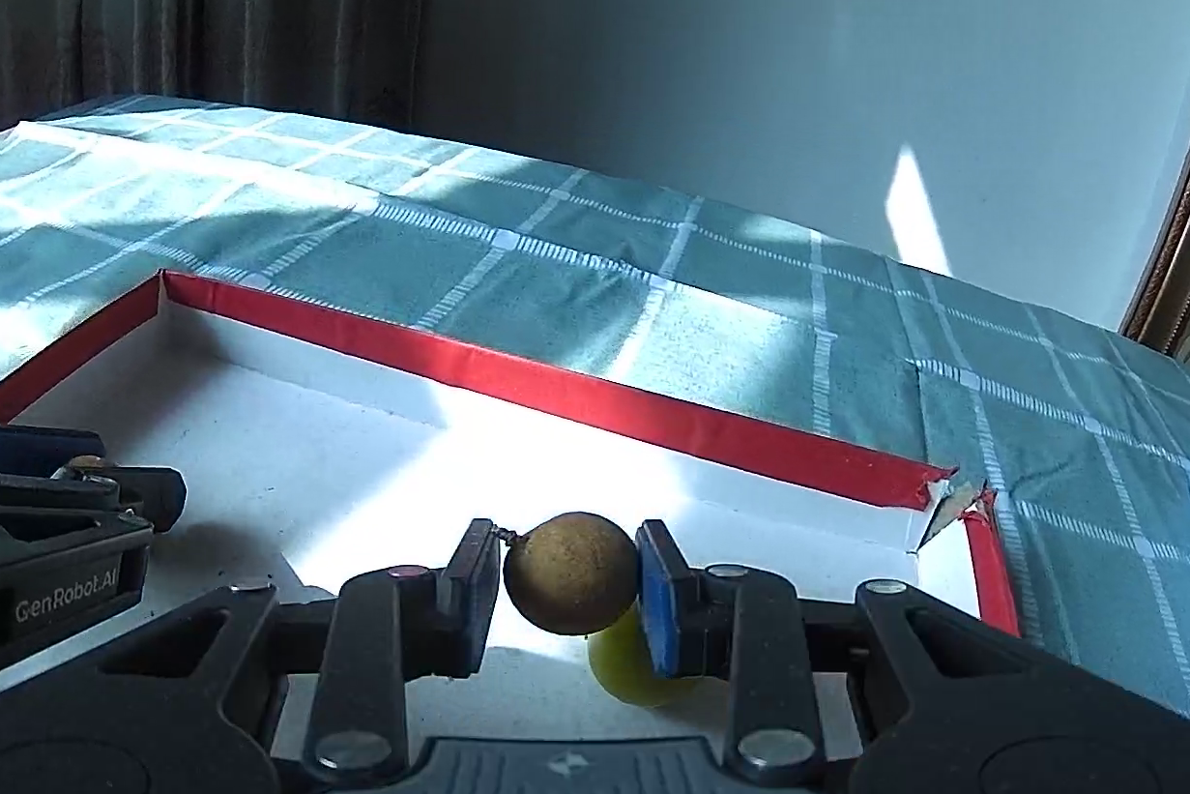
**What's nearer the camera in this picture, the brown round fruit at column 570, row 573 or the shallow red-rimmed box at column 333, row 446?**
The brown round fruit

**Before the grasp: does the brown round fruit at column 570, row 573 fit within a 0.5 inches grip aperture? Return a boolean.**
False

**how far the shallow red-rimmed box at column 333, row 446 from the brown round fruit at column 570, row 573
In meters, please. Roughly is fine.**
0.14 meters

